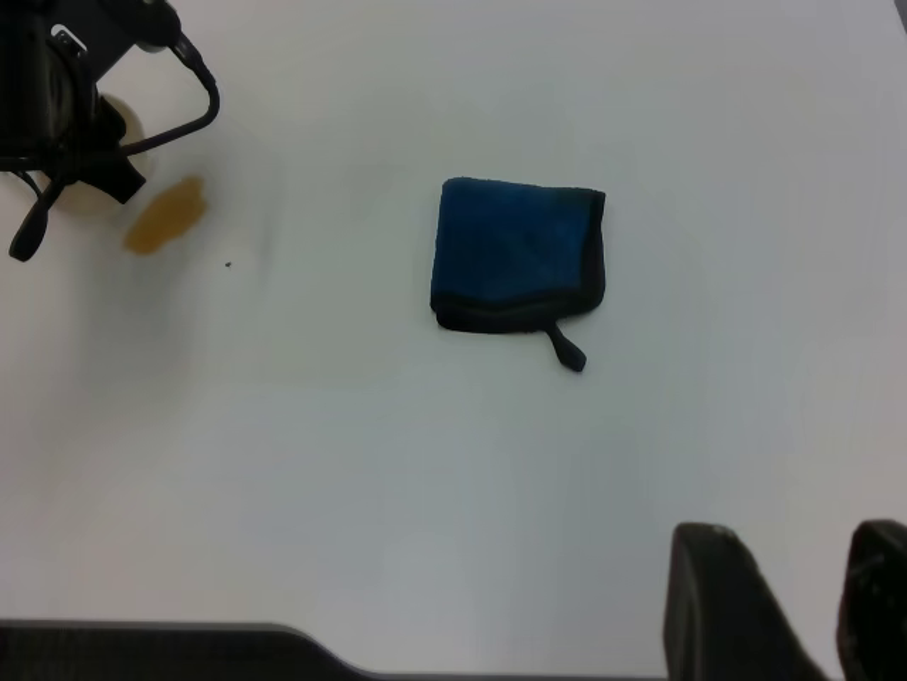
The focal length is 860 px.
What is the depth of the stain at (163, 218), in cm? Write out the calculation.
Physical size ≈ 6.7 cm
Edge pixels: (123, 243), (203, 194)
Size in the image = √((203 - 123)² + (243 - 194)²) = 94 px
Depth = focal length × physical size / size in the image = 860 × 6.7 / 94 = 61.3 cm
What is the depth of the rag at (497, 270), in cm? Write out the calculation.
Physical size ≈ 11.5 cm
Edge pixels: (434, 264), (604, 282)
Size in the image = √((604 - 434)² + (282 - 264)²) = 171 px
Depth = focal length × physical size / size in the image = 860 × 11.5 / 171 = 57.8 cm
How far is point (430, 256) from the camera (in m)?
0.603
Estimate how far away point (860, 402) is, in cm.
53.3
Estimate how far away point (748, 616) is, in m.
0.095
